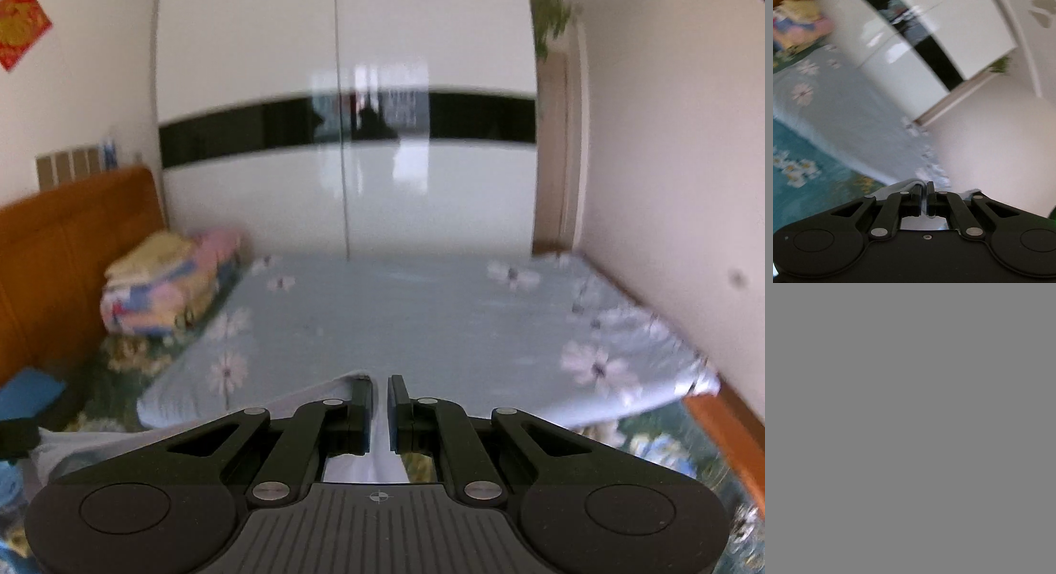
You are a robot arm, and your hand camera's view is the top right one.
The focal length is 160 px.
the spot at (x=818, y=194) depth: 0.5 m
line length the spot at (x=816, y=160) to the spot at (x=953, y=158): 2.4 m
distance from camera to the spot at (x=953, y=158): 2.7 m
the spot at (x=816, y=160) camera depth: 0.6 m
